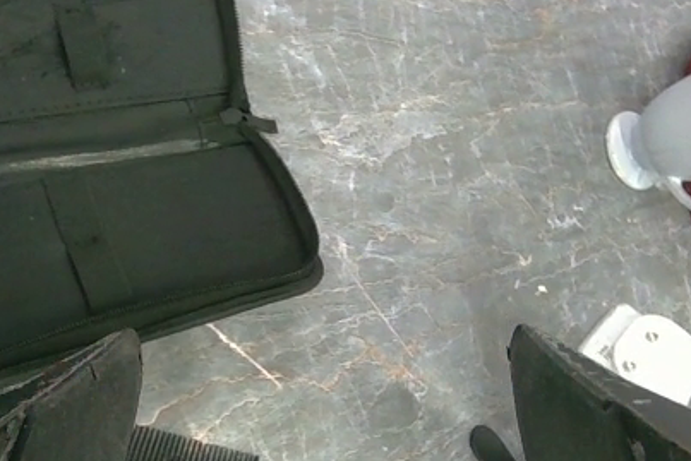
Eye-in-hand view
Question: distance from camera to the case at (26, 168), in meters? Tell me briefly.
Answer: About 0.312 metres.

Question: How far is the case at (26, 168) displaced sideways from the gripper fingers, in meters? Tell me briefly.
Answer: It comes to 0.141 metres left.

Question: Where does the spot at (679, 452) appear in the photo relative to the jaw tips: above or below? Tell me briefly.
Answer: The spot at (679, 452) appears below the jaw tips in the photo.

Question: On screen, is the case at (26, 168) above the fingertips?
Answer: Yes.

